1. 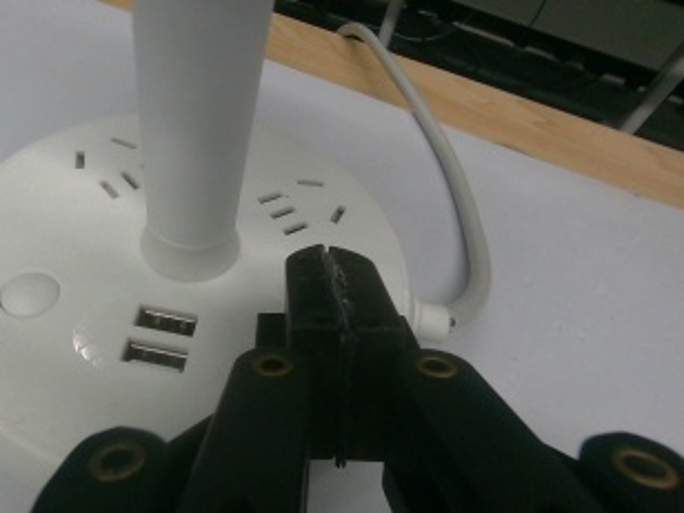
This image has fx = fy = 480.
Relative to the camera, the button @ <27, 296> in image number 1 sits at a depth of 4.1 inches.
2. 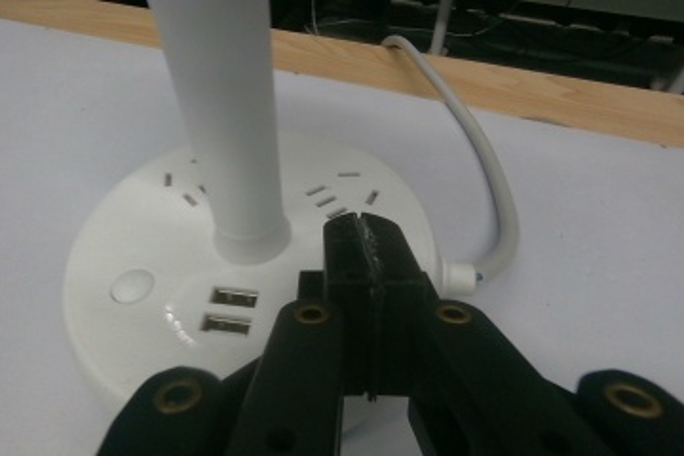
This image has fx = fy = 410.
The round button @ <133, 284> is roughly 0.5 inches across.
